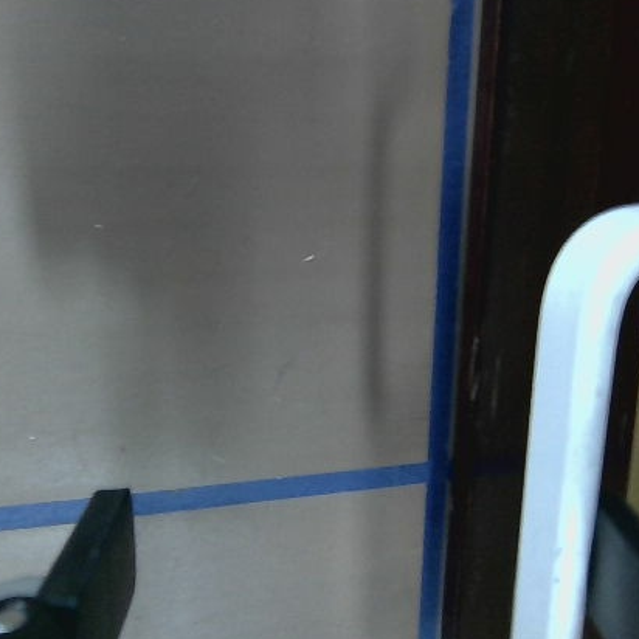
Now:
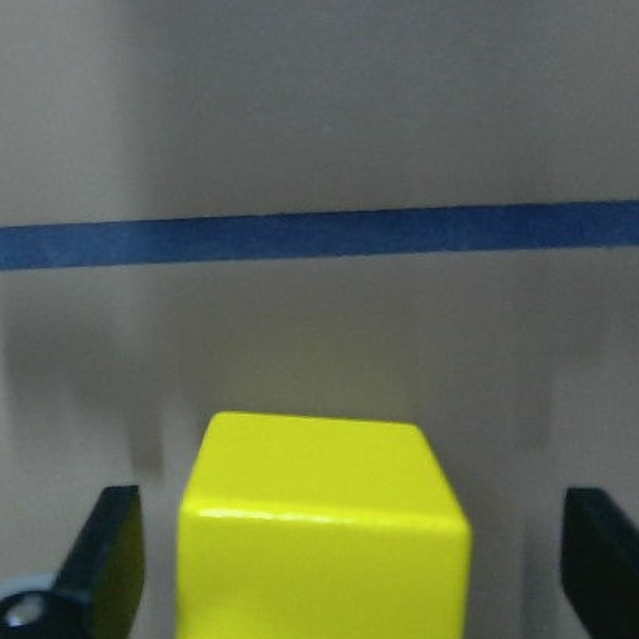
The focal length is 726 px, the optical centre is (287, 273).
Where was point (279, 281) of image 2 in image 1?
out of view
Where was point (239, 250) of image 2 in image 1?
out of view
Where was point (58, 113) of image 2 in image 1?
out of view
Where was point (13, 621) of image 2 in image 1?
on the gripper
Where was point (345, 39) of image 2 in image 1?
out of view
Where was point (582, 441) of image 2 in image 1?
out of view
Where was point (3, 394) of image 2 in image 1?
out of view
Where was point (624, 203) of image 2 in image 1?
out of view
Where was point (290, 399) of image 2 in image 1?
out of view
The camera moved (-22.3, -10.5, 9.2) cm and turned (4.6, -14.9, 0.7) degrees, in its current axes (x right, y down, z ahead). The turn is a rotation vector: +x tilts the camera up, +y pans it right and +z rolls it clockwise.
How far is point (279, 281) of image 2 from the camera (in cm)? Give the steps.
Match in image 1: out of view, so can't triangulate
Depth ≈ 17.3 cm
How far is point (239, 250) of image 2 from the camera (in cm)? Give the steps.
Match in image 1: out of view, so can't triangulate
Depth ≈ 17.2 cm
